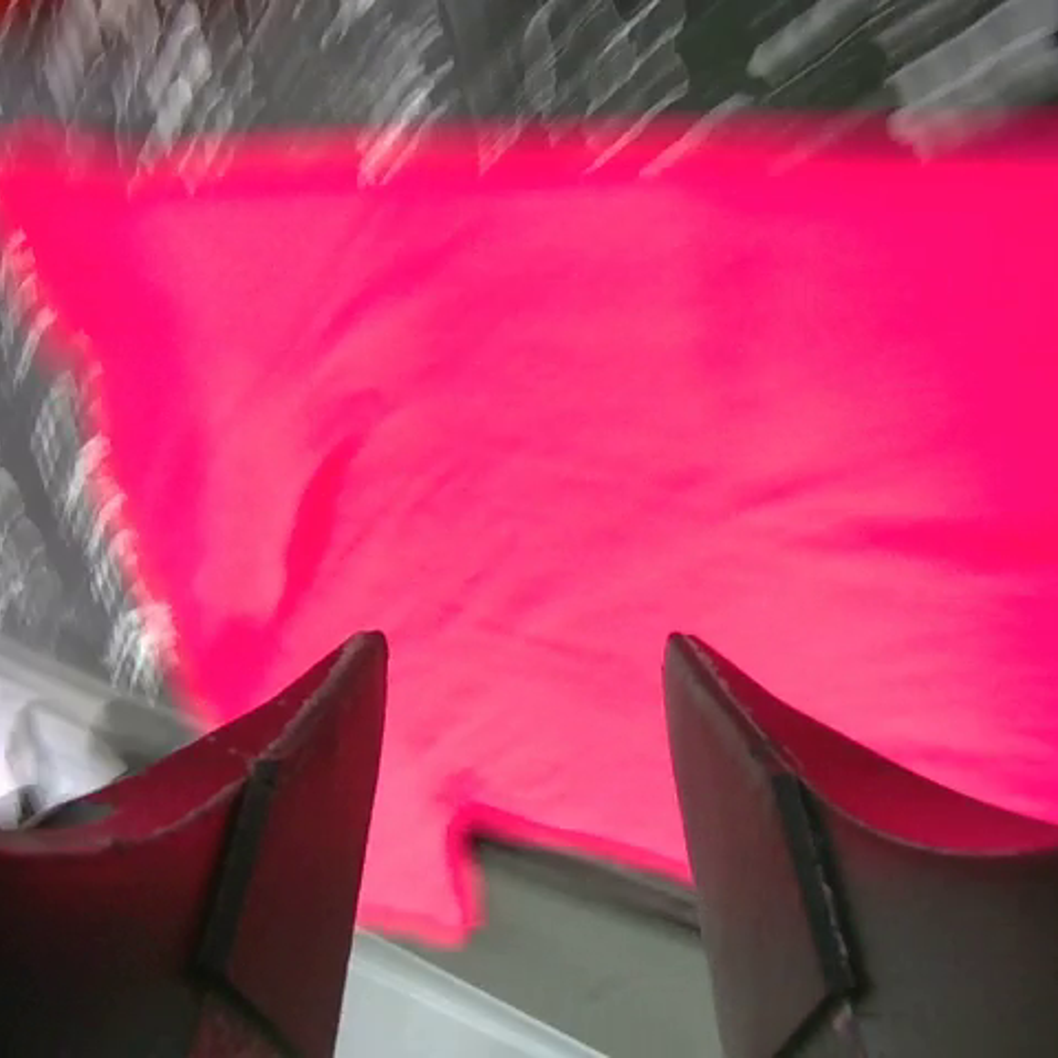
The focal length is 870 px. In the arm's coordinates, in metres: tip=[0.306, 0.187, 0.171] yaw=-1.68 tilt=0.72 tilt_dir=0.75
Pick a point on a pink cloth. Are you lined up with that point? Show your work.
Pink cloth: at (865, 417)
Going straight down, the gripper lands at: (805, 425)
Offset right in the image ≈ 0.017 m
Offset up in the image ≈ 0.006 m
Image right, in the arm's axes = (cos(yaw), sin(yaw)) = (cos(-1.68), sin(-1.68)) = (-0.109, -0.994)
Image up, in the arm's axes = (-sin(yaw), cos(yaw)) = (0.994, -0.109)
Move = offset right · image right + offset up · image up = 0.017 · (-0.109, -0.994) + 0.006 · (0.994, -0.109) = (0.004, -0.018) m
Goal = tip + move = (0.306, 0.187) + (0.004, -0.018) = (0.310, 0.169) m
Distance to move = √(0.004² + (-0.018)²) = 0.018 m
Lined up (within 0.02 m)? 0.018 < 0.02, so yes
